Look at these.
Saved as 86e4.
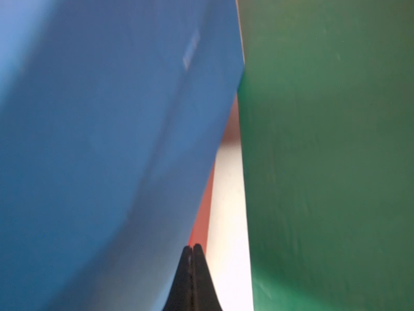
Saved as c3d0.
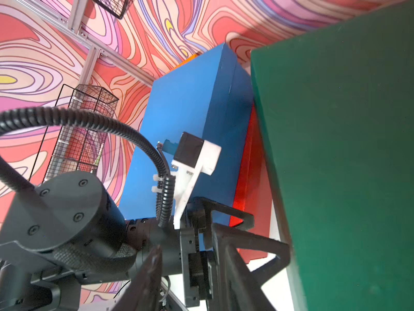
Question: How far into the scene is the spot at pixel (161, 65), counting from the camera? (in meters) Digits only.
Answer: 0.722

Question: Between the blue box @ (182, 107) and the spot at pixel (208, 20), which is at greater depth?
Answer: spot at pixel (208, 20)

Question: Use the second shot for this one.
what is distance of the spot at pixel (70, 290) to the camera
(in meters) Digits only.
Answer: 0.163

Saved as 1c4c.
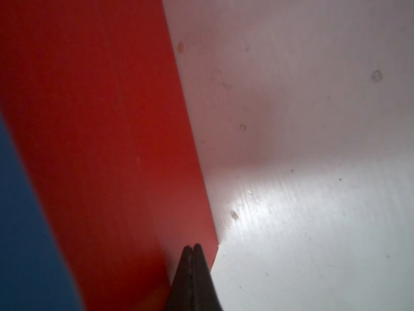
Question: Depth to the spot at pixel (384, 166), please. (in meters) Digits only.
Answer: 0.114

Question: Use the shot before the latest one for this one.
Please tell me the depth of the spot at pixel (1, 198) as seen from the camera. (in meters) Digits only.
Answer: 0.512

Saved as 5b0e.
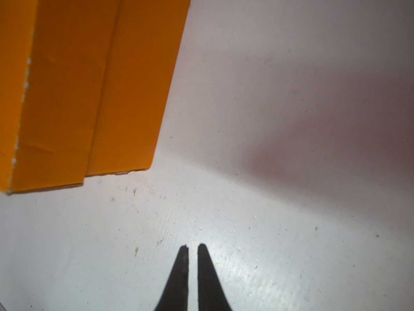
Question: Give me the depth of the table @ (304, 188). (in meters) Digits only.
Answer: 0.144

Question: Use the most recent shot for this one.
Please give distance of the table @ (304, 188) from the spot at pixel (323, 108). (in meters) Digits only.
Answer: 0.060

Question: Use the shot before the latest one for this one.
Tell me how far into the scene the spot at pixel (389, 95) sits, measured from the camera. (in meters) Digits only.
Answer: 0.107

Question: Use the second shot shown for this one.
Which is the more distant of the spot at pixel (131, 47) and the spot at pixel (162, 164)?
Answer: spot at pixel (131, 47)

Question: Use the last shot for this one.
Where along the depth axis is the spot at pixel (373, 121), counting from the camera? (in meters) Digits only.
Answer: 0.132

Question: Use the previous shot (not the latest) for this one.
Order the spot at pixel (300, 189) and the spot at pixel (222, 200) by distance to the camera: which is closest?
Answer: spot at pixel (300, 189)

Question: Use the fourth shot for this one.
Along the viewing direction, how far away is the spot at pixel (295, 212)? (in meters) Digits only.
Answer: 0.146

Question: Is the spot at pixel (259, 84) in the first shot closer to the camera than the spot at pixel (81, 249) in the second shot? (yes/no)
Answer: no

